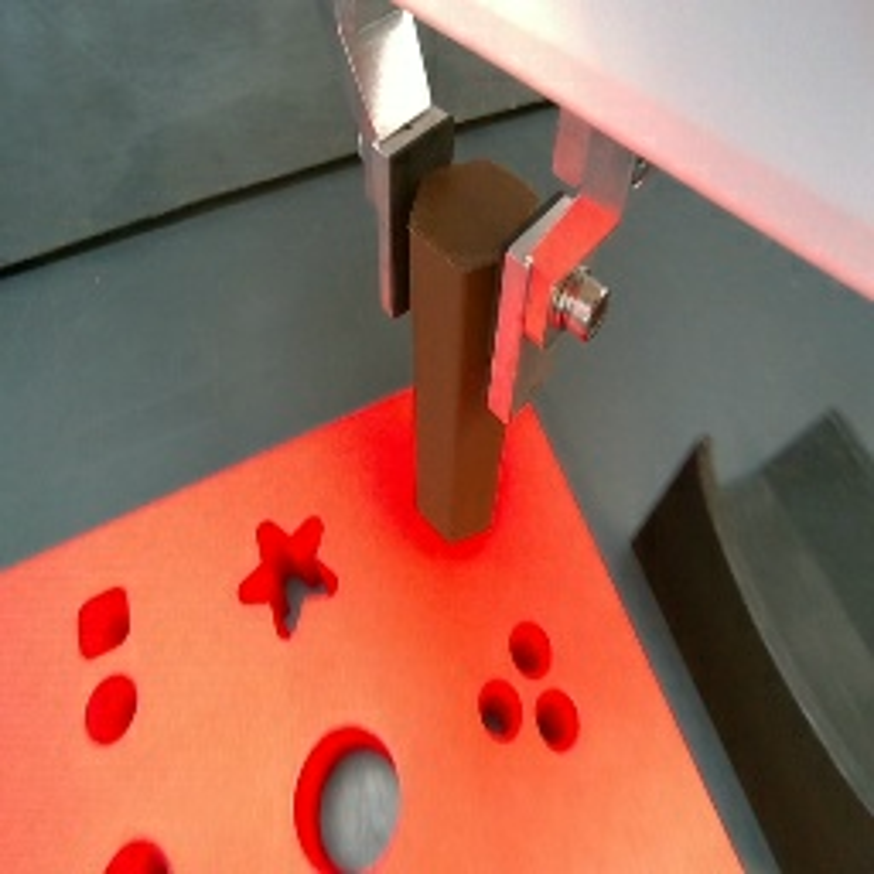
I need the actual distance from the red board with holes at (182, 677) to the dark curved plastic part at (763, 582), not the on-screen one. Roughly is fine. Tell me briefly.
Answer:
My estimate is 10 in.
